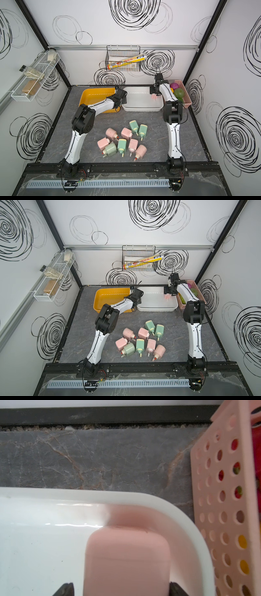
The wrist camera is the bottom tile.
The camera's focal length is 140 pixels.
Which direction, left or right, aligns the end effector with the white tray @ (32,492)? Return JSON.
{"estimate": "left"}

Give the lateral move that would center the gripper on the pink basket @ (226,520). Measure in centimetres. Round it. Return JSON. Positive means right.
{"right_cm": 8}

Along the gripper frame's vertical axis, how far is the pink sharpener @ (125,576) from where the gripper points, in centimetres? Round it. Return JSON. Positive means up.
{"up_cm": 2}

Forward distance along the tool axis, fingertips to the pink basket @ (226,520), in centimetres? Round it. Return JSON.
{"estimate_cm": 3}

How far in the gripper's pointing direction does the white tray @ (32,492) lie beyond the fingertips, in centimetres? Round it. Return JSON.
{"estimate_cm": 3}

